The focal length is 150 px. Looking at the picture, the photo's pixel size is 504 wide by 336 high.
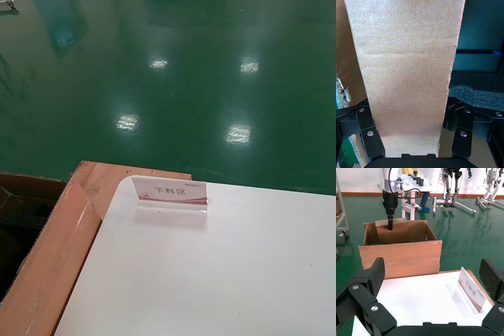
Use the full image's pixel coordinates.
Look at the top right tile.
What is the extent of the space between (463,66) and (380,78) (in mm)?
271

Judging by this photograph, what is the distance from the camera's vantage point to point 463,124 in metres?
0.11

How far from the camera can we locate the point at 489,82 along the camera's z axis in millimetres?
314

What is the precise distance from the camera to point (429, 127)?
0.12 meters

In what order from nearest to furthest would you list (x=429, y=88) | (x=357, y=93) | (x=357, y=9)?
(x=357, y=9) → (x=429, y=88) → (x=357, y=93)

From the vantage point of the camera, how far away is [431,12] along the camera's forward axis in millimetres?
81

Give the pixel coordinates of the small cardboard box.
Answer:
[406,69]

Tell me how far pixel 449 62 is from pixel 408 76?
2.6 centimetres

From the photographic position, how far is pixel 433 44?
0.296 ft

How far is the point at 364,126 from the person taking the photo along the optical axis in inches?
3.85

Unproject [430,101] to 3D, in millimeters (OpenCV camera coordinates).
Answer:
(7, 13, 112)

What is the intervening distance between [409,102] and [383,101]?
0.02 m

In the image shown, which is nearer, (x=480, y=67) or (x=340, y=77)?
(x=340, y=77)

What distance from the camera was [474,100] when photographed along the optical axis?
0.975 ft

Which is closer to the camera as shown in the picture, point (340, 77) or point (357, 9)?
point (357, 9)

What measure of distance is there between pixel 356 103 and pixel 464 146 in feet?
0.41

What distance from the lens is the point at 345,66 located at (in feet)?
0.47

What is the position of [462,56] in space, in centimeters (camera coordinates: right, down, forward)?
(8.8, -5.8, 33.5)
